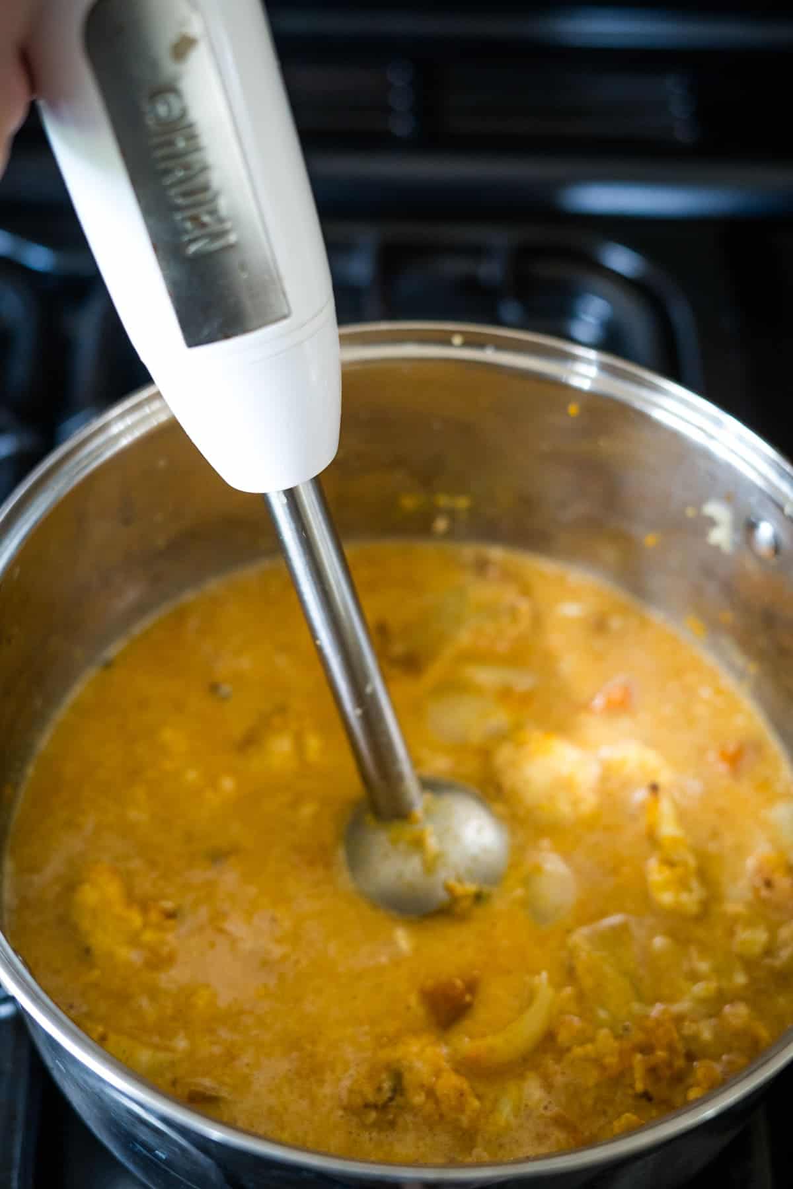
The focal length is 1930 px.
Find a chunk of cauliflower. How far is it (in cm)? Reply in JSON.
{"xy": [413, 1087], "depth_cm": 67.5}
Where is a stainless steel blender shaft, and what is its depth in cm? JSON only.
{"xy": [345, 648], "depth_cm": 66.8}
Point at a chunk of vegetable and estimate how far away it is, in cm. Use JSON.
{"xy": [672, 859], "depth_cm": 75.1}
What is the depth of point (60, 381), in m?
0.888
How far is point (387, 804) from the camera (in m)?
0.731
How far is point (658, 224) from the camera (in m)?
0.961
